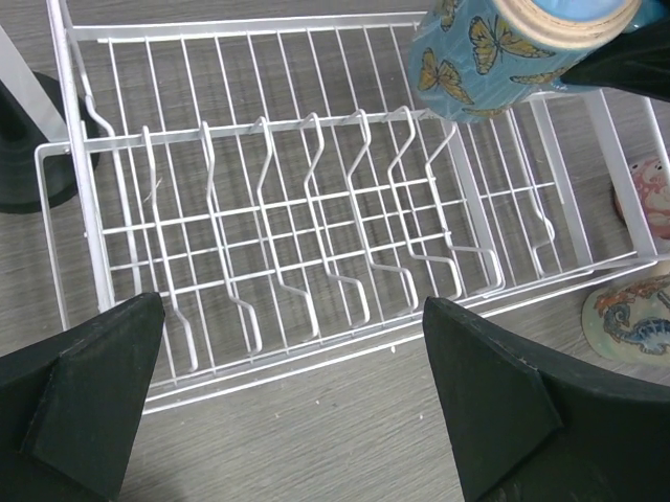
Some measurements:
Determine whether point (446, 212) or point (149, 300) is closer to the camera. Reply in plain English.
Point (149, 300) sits closer.
How far does point (335, 468) lie from the point of view of this shot, in inches? Reply in plain English.
It's roughly 14.1 inches from the lens.
Which object has the greater depth, point (272, 299) or point (637, 144)? Reply in plain English.
Point (637, 144), by depth.
How far is point (335, 468) located from point (245, 273), in inches? Reply in plain English.
6.7 inches
